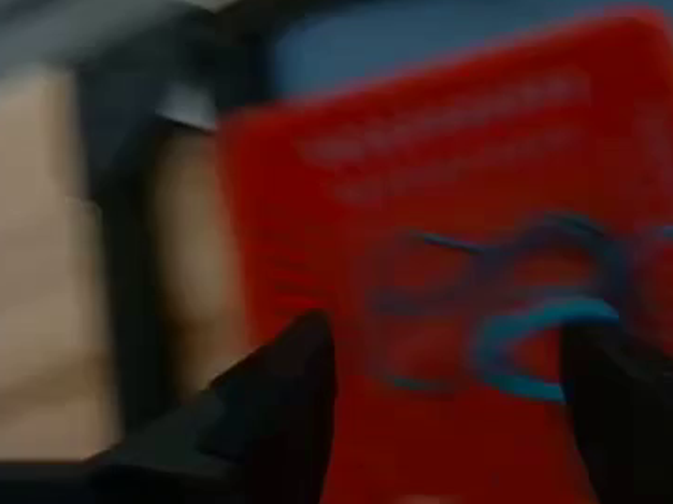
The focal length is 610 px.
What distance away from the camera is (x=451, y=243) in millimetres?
198

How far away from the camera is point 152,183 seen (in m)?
0.24

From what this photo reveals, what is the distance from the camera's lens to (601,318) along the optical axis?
17.6cm

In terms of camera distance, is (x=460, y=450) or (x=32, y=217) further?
(x=32, y=217)

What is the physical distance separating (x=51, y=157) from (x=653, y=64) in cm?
24.8

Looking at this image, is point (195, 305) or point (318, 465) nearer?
point (318, 465)

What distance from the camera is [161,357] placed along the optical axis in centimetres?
22.0

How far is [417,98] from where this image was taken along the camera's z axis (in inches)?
6.06

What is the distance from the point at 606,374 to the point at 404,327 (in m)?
0.12

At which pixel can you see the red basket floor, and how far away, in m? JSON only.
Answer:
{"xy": [359, 198], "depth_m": 0.197}

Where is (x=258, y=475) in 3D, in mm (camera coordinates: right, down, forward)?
(-8, 24, 67)

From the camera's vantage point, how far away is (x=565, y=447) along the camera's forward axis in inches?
6.89

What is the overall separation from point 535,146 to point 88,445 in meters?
0.20

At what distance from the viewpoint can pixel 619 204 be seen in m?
0.18

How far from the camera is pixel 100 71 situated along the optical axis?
249mm

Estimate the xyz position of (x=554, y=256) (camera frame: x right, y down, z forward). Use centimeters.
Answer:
(6.9, 0.1, 18.5)

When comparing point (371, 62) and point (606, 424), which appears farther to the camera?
point (371, 62)

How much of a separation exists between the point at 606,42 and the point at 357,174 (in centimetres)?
7.9
